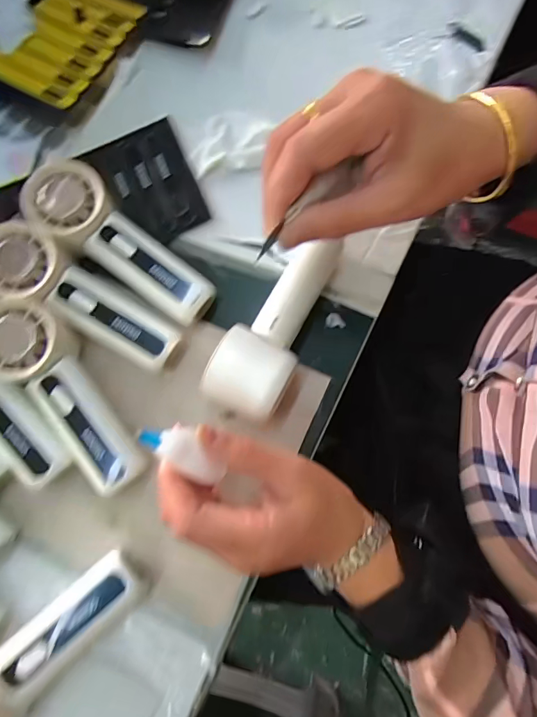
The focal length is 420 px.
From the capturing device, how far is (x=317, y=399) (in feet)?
1.077

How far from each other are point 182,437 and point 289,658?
0.956 m

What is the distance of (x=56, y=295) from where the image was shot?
314 mm

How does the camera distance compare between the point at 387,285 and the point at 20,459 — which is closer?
the point at 20,459

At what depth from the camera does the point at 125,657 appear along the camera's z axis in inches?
11.81

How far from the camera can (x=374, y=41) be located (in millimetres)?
396

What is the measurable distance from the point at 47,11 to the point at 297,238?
0.376 metres

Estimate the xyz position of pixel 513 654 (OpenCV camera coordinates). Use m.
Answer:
(0.153, 0.185, 0.263)

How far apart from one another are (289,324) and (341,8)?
32.3cm

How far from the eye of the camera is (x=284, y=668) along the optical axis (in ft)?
3.046

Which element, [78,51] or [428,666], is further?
[78,51]

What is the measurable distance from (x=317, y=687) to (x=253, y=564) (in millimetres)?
909

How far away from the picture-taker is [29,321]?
0.982 ft

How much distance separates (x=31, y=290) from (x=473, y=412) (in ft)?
1.108

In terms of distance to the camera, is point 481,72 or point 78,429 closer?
point 78,429

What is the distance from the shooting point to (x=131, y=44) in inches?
15.67

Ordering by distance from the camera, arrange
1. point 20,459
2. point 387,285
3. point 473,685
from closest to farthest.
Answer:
point 473,685
point 20,459
point 387,285

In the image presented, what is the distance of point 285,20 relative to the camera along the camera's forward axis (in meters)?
0.400

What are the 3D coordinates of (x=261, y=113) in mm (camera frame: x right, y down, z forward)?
(-7, -244, 420)

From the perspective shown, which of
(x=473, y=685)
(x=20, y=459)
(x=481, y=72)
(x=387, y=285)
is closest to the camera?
(x=473, y=685)

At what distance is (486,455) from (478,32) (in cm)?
38.0

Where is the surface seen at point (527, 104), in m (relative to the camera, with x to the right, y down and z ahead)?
(0.147, -0.145, 0.239)

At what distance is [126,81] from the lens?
1.296 feet
